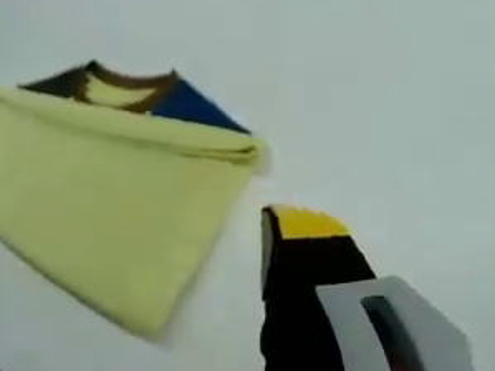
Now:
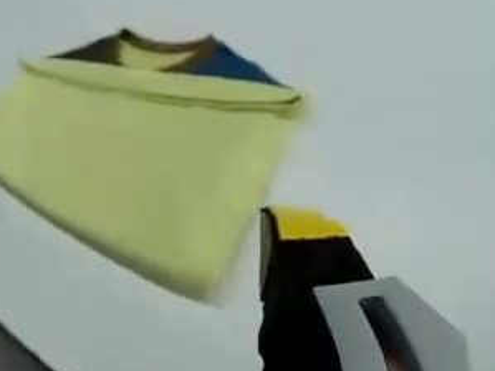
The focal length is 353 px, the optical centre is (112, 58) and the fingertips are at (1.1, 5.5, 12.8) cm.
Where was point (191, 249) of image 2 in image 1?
[141, 293]
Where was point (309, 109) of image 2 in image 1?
[264, 157]
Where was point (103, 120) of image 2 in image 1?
[68, 159]
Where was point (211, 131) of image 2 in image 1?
[168, 176]
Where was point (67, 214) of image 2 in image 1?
[32, 251]
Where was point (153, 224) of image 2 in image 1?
[109, 267]
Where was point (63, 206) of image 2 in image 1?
[30, 243]
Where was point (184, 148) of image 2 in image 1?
[141, 193]
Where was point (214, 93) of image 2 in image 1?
[172, 137]
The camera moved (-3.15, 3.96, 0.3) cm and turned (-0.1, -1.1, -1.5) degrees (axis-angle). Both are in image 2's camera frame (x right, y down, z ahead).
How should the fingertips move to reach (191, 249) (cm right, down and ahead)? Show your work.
In image 1: (141, 293)
Lens distortion: too large to triangulate
Estimated depth: about 20.4 cm
Right of the camera: about 5.2 cm
Down from the camera: about 12.5 cm
From the fingertips = (right, down, depth) - fingertips = (5.2, 12.5, 20.4) - (1.1, 5.5, 12.8) = (4.1, 7.0, 7.6) cm
Would closing now pinch that exact spot? no
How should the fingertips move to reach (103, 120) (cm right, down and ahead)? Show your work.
In image 1: (68, 159)
Lens distortion: too large to triangulate
Estimated depth: about 34.1 cm
Right of the camera = (x - centre x) * depth / focal length = (103 - 112) * 34.1 / 353 = -0.9 cm
Down from the camera = (y - centre y) * depth / focal length = (120 - 58) * 34.1 / 353 = 6.0 cm
From the fingertips = (right, down, depth) - fingertips = (-0.9, 6.0, 34.1) - (1.1, 5.5, 12.8) = (-2.0, 0.5, 21.3) cm
Would closing now pinch that exact spot? no
